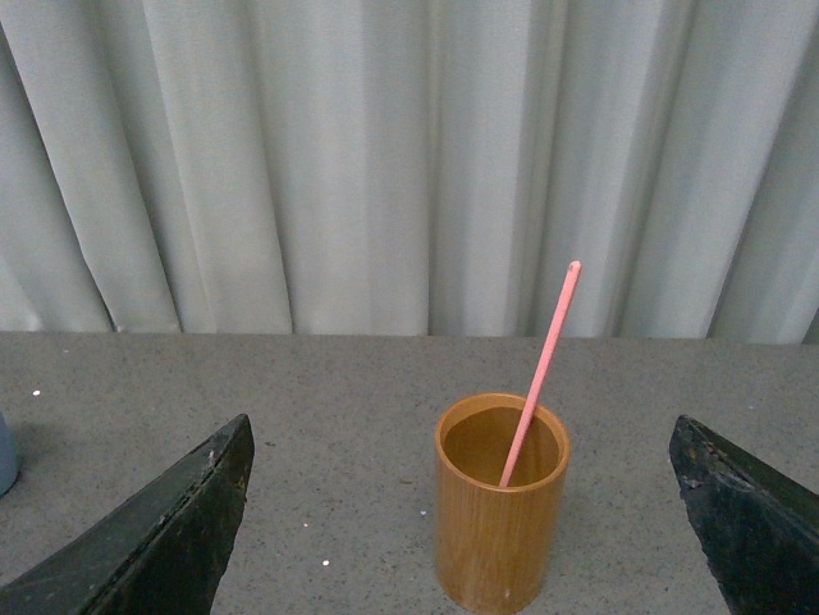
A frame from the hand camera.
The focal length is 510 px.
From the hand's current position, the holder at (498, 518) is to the right.
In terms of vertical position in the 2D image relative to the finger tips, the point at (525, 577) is further down.
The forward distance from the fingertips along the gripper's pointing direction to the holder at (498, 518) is 11.4 cm.
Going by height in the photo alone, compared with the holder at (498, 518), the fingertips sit higher.
